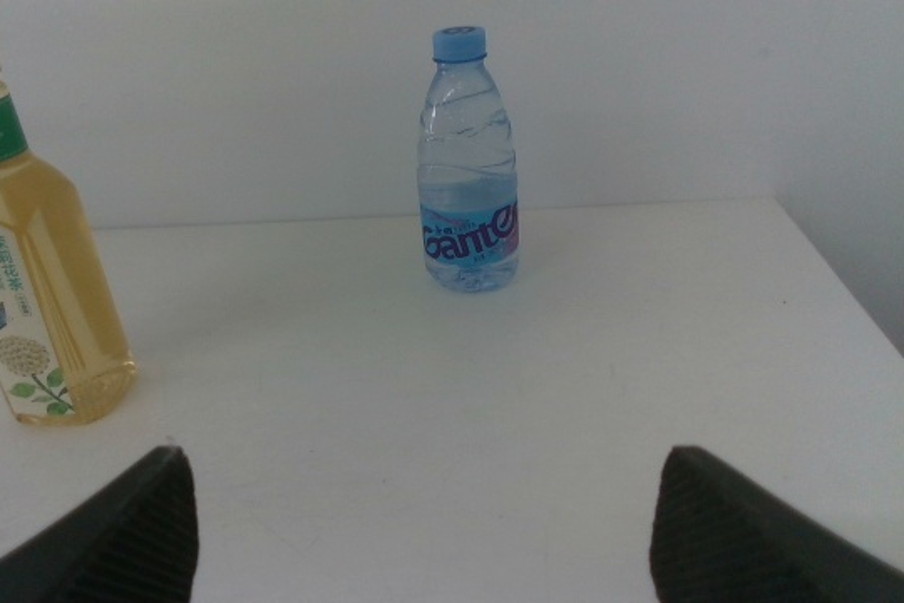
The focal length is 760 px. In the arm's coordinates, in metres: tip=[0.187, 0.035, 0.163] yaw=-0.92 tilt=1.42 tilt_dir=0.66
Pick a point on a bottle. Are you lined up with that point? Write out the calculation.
Bottle: pixel (7, 226)
Where the gripper would land, going straight down: below the image
Offset right in the image ≈ -0.187 m
Offset up in the image ≈ 0.241 m
Image right, in the arm's axes = (cos(yaw), sin(yaw)) = (cos(-0.92), sin(-0.92)) = (0.606, -0.796)
Image up, in the arm's axes = (-sin(yaw), cos(yaw)) = (0.796, 0.606)
Move = offset right · image right + offset up · image up = -0.187 · (0.606, -0.796) + 0.241 · (0.796, 0.606) = (0.079, 0.295) m
Target = tip + move = (0.187, 0.035) + (0.079, 0.295) = (0.266, 0.330) m
Distance to move = √(0.079² + 0.295²) = 0.305 m
Lined up (within 0.02 m)? 0.305 ≥ 0.02, so no
